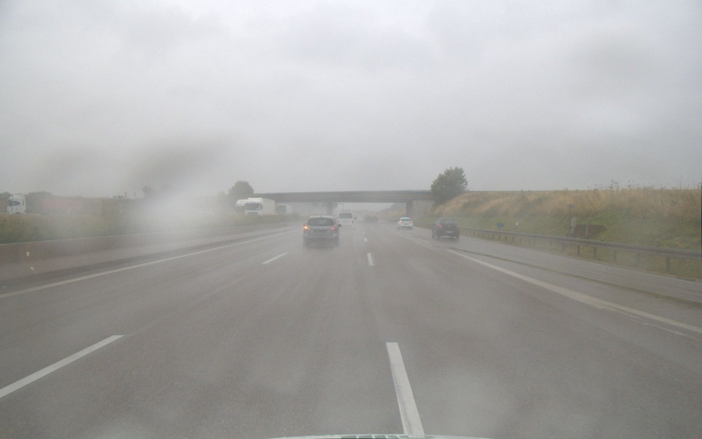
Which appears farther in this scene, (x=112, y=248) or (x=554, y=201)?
(x=554, y=201)

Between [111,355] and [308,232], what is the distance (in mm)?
20660

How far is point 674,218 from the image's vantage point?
28839mm

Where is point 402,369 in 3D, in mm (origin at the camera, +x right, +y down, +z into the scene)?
(464, 1481, 5987)

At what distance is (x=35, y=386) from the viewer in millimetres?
5270

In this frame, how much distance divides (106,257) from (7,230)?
4.15 metres

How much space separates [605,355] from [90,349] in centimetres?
582

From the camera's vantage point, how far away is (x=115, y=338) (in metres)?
7.21

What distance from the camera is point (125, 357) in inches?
254

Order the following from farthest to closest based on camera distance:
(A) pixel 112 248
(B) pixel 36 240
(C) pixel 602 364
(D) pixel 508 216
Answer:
(D) pixel 508 216, (A) pixel 112 248, (B) pixel 36 240, (C) pixel 602 364

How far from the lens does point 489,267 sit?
1794 cm

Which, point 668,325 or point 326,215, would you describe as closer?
point 668,325

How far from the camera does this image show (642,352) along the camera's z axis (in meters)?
6.82

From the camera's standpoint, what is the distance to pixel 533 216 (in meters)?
50.5

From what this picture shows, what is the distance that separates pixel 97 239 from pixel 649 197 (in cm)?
3004

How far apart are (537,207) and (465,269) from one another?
37692 mm

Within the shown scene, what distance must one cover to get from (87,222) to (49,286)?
255 inches

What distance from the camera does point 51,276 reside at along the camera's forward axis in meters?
14.8

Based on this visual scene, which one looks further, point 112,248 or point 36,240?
point 112,248

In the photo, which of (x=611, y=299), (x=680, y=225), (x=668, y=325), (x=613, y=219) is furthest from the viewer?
(x=613, y=219)

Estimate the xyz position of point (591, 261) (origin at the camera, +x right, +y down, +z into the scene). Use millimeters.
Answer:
(9164, 1684, 23048)

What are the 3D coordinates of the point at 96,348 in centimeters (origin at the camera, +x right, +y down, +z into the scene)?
(-301, 146, 683)

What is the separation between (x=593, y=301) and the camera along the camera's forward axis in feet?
36.1
